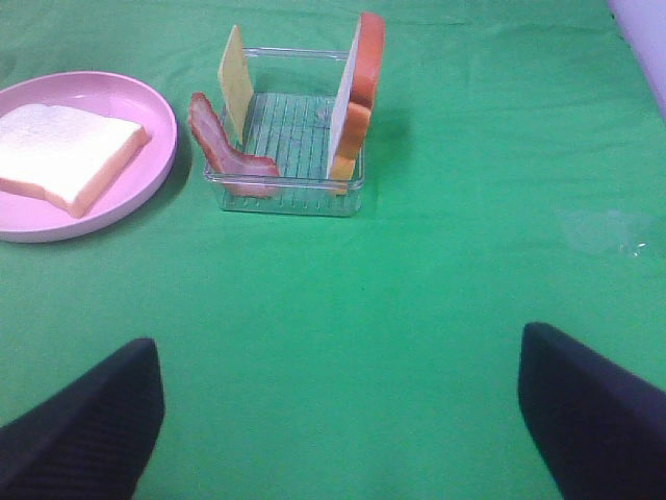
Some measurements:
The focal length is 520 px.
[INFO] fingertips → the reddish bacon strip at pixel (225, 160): 353 mm
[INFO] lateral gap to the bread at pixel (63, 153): Left by 228 mm
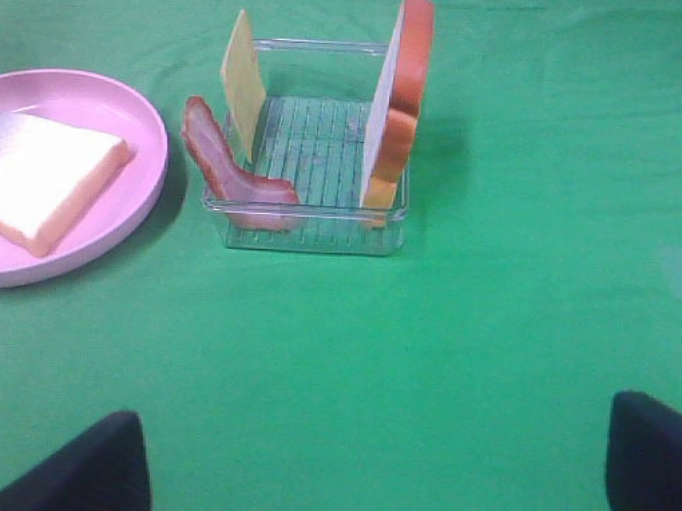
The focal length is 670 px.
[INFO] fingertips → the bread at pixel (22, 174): 425 mm
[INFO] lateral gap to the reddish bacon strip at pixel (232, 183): Left by 84 mm
